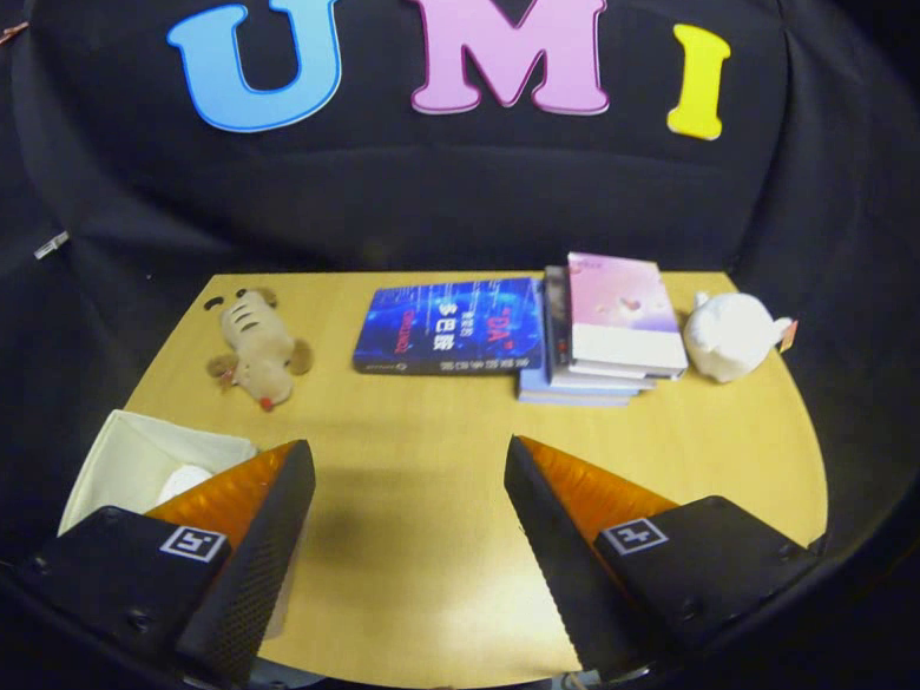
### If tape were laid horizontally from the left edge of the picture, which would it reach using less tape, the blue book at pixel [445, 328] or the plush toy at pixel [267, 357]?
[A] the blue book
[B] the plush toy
[B]

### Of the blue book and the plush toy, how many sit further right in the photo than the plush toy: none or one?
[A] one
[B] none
[A]

